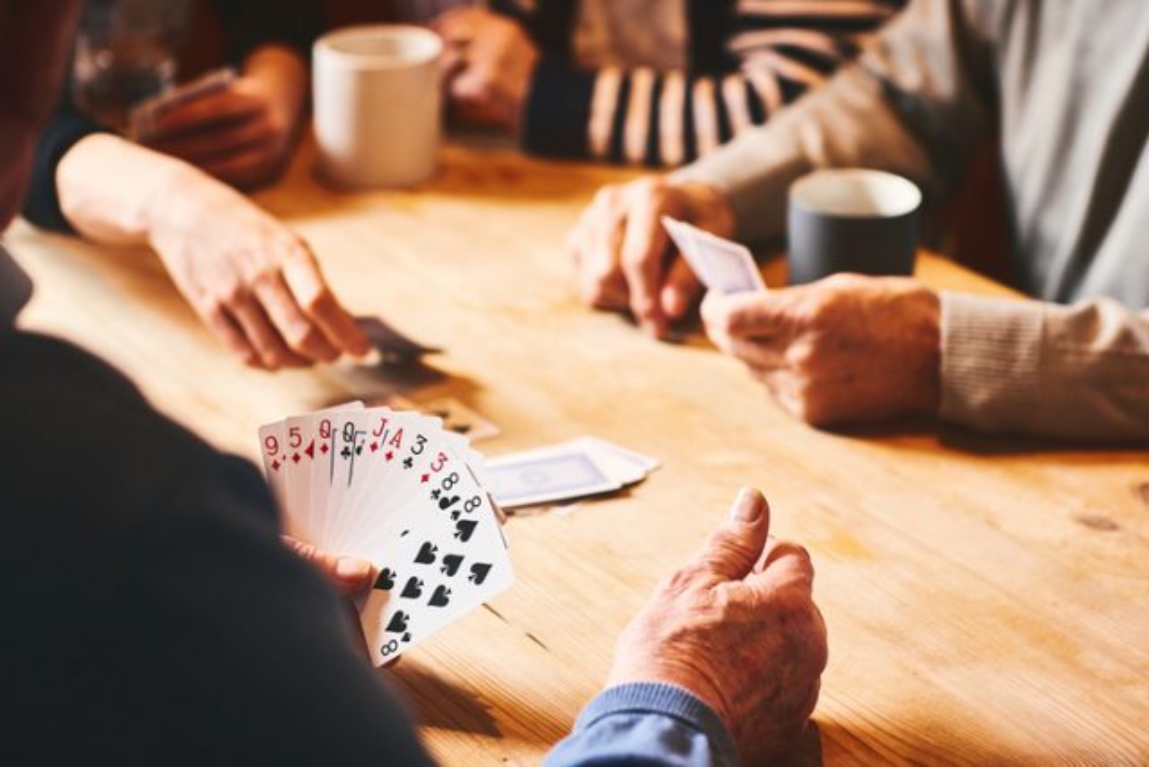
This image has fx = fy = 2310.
Prompt: Judging by the image, how wide do you think the white mug seen at (377, 105) is?
Response: 0.09 m

Prompt: How wide should I open the fingers to get around the dark gray mug seen at (851, 223)?
Response: 0.08 m

